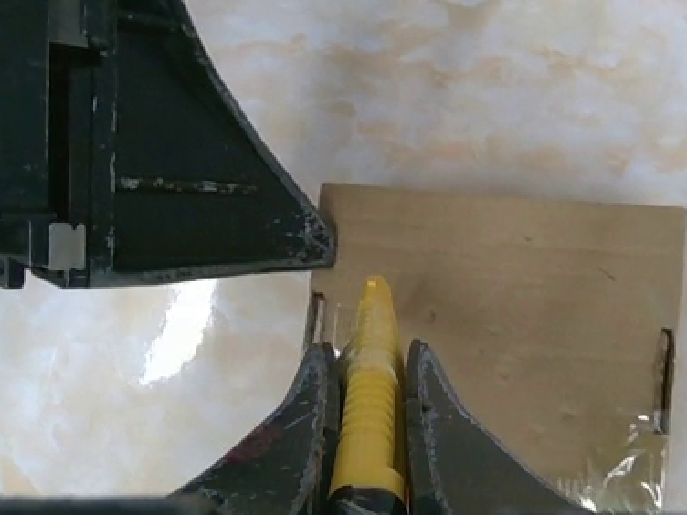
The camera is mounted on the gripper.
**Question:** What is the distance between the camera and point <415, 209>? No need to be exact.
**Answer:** 22 cm

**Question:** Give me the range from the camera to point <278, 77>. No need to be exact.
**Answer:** 30 cm

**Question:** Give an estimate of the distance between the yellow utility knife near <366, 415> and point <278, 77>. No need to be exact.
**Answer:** 22 cm

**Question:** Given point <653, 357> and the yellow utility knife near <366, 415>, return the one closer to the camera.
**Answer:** the yellow utility knife near <366, 415>

